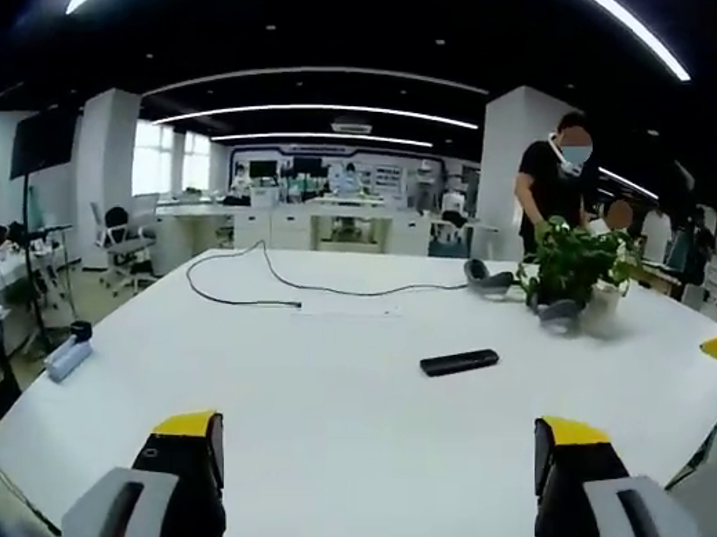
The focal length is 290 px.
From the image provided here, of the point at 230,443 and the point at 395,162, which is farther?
the point at 395,162

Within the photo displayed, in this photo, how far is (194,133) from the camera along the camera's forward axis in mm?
4823

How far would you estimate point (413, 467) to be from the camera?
0.865 ft

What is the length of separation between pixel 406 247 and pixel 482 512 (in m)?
2.709

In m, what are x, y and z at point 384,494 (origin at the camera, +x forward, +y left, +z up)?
(0.228, -0.021, -0.227)

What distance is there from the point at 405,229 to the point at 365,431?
8.494 ft

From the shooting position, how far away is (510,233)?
2795 mm

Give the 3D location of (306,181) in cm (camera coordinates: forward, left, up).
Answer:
(512.4, 97.3, 158.3)

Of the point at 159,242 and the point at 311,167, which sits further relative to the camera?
the point at 311,167

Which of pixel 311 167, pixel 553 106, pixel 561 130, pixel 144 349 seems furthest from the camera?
pixel 311 167

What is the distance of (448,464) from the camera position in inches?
10.38

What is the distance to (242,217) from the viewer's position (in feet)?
8.675

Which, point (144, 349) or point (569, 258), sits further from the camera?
point (569, 258)

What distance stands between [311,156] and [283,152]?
58.3 centimetres

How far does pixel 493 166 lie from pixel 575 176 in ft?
6.823

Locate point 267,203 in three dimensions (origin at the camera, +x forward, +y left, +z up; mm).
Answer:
(2887, 953, 672)

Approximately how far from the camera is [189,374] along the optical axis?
383 millimetres

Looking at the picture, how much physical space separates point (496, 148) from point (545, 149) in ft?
6.603

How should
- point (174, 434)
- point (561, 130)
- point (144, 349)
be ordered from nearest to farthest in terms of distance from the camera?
point (174, 434), point (144, 349), point (561, 130)

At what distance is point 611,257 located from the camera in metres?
0.540

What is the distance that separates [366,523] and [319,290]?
62.2 cm

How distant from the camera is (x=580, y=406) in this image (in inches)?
12.70

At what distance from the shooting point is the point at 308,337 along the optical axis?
53.7cm
